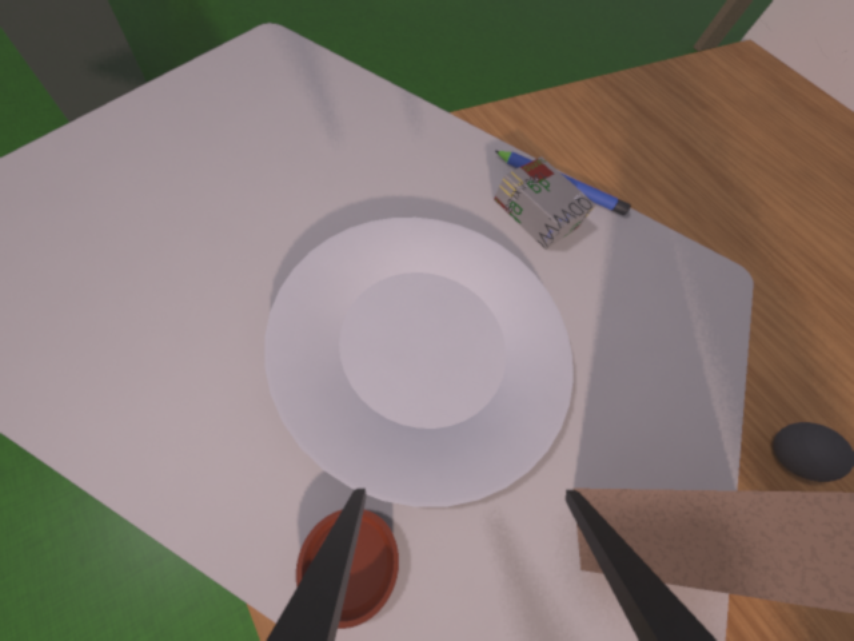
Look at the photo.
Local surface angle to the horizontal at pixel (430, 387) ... 0°
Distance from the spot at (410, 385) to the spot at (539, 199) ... 7.6 inches
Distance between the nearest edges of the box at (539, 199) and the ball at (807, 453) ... 8.5 inches
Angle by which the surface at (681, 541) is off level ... 53°
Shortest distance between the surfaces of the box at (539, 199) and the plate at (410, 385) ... 1.7 inches
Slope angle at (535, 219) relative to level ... 90°
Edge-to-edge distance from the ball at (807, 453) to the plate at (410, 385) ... 6.2 inches
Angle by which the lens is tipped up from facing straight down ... 29°
